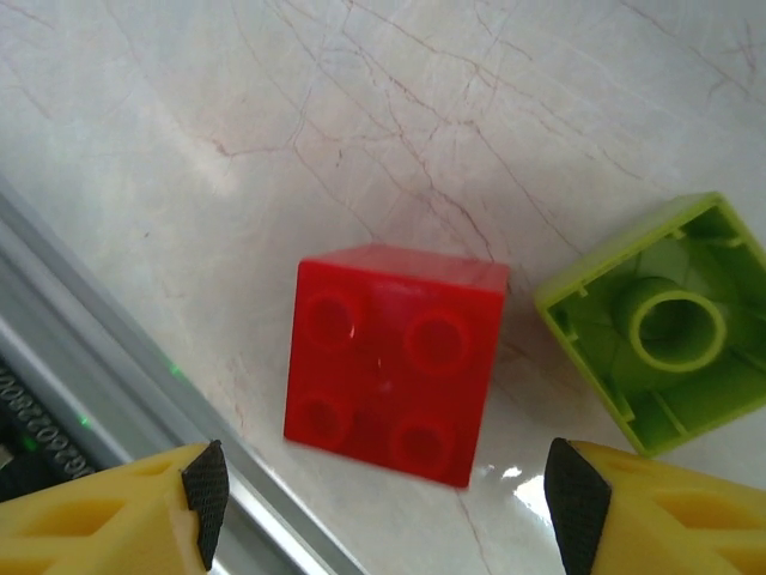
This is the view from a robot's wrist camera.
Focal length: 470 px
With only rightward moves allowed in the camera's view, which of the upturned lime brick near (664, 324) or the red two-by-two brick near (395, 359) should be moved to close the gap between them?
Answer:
The red two-by-two brick
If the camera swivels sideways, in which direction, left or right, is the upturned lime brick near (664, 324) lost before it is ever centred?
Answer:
Left
